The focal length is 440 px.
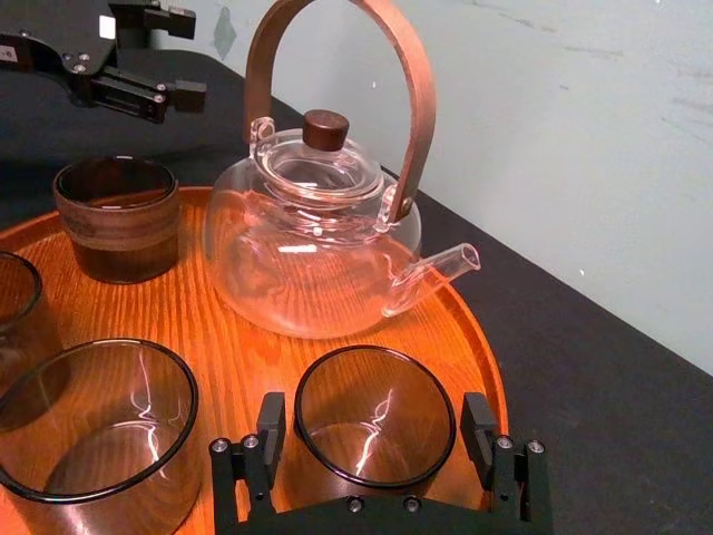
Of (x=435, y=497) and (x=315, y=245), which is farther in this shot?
(x=315, y=245)

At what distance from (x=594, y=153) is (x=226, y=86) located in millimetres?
514

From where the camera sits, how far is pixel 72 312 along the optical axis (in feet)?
0.864

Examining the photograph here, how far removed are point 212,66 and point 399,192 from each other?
621 millimetres

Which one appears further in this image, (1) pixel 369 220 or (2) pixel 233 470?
(1) pixel 369 220

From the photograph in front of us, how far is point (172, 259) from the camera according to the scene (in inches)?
11.95

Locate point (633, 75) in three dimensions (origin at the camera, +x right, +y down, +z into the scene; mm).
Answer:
(199, -145, 315)

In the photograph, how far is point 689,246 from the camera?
0.320 m

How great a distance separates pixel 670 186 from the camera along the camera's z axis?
1.045 feet

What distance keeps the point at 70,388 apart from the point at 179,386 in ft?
0.147

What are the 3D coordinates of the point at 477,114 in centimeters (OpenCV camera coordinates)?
(11.3, -15.2, 41.6)

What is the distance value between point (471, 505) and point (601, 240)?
256 millimetres

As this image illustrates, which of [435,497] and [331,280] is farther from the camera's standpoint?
[331,280]

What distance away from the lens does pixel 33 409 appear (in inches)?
6.52

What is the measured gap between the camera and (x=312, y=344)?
0.902ft

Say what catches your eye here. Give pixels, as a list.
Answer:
- glass (374, 417)

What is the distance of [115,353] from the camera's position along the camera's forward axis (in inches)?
7.16

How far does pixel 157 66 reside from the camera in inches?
25.91
